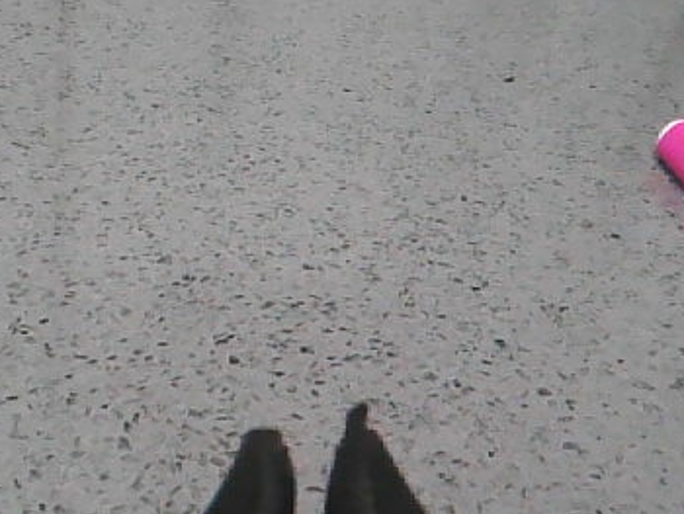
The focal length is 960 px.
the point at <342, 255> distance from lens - 26.3 centimeters
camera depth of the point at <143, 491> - 18.5 centimeters
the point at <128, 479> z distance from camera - 18.7 centimeters
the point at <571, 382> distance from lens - 23.2 centimeters
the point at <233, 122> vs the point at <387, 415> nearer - the point at <387, 415>
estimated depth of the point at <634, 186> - 32.2 centimeters
